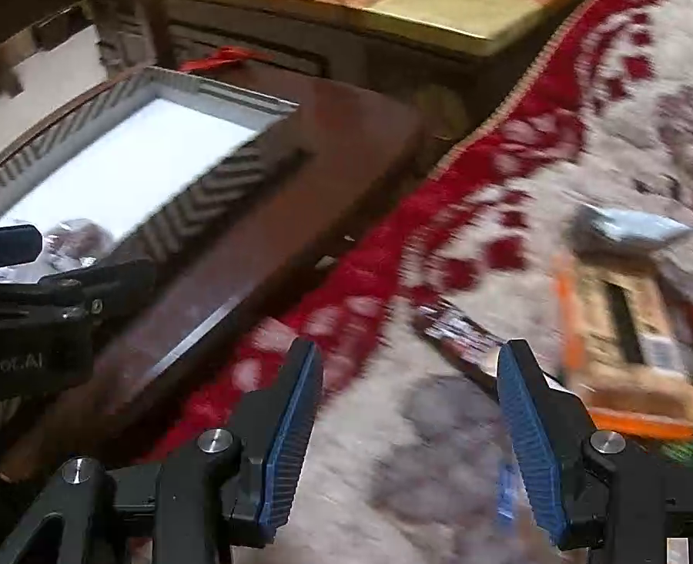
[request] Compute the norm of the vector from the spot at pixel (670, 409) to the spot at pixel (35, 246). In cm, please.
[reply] 30.0
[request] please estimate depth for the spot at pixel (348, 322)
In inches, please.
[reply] 10.5
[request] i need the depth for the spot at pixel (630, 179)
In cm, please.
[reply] 32.3
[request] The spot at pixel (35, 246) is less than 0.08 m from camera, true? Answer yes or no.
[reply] No
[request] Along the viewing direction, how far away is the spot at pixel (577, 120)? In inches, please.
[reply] 14.1
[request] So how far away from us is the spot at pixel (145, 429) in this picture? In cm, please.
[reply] 24.2
